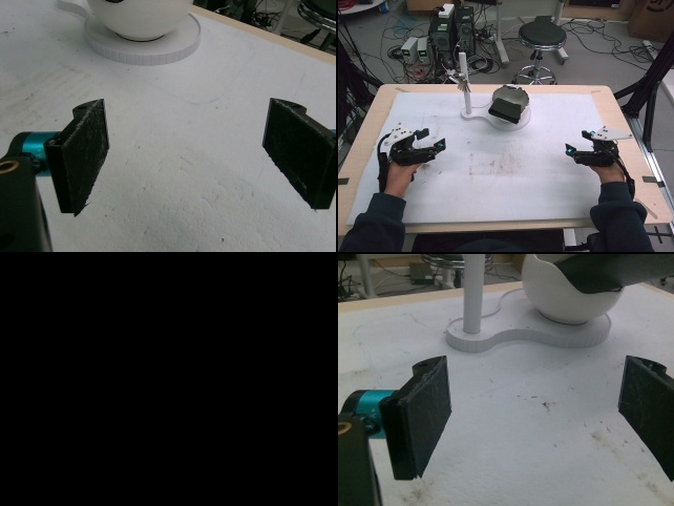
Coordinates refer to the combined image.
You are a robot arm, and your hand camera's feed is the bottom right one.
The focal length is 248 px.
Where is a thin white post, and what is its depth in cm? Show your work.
Position in the image: (472, 284)
Edges: (463, 282), (483, 283)
Span in pixels = √((483 − 463)² + (283 − 282)²) = 20 px
Actual span ≈ 2.0 cm
Distance from the camera = focal length × actual span ÷ span in pixels = 248 × 2.0 ÷ 20 = 24.8 cm
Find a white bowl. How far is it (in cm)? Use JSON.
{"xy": [567, 288], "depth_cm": 28.5}
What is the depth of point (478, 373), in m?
0.254
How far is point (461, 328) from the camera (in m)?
0.292
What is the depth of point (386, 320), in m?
0.309
